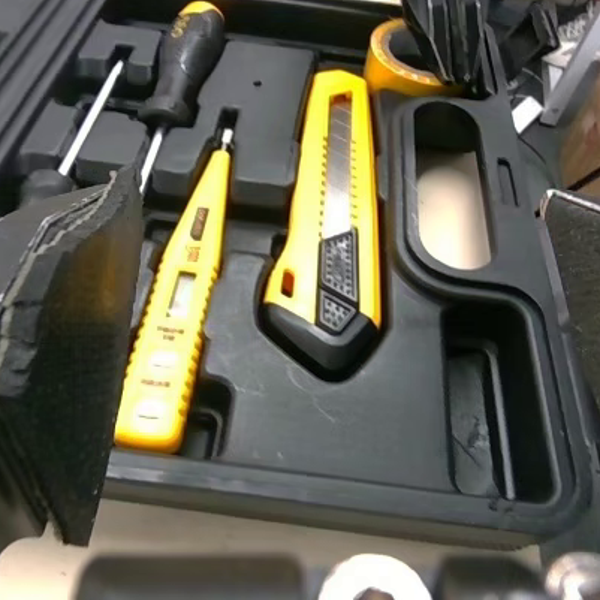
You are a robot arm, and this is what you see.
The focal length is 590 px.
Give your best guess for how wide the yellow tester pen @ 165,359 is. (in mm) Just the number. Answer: 18
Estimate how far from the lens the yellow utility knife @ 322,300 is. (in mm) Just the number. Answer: 178
